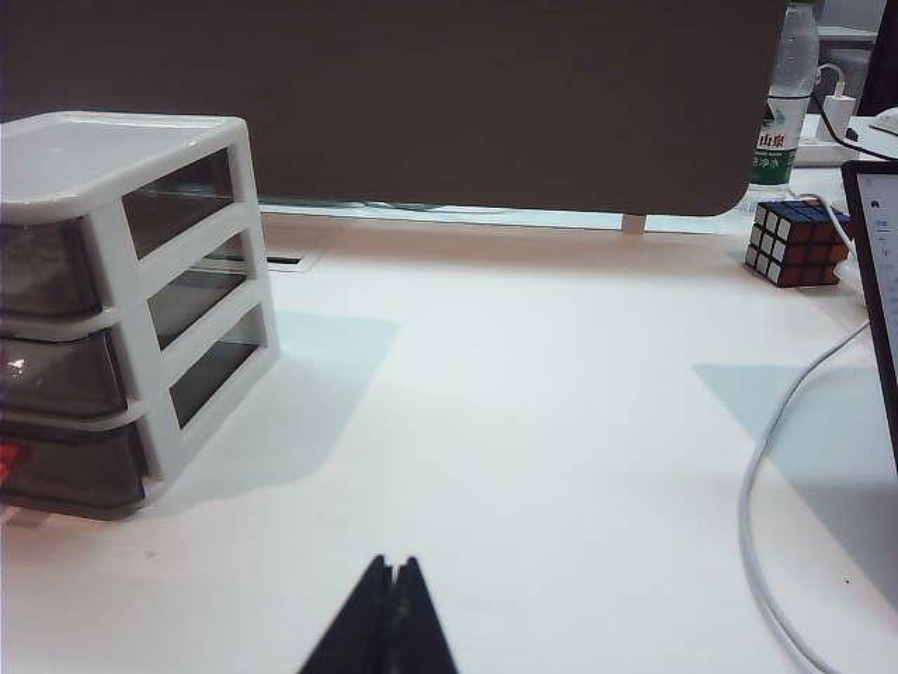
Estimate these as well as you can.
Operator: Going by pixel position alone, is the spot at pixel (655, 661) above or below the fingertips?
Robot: In the picture, the spot at pixel (655, 661) is below the fingertips.
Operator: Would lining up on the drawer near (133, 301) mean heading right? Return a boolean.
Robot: false
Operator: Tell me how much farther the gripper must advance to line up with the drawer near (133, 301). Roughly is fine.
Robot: 19 centimeters from the fingertips.
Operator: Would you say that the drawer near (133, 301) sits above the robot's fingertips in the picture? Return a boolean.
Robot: True.
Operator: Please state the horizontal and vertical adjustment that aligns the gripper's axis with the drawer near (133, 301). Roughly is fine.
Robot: Move the gripper 14 centimeters to the left and 6 centimeters down.
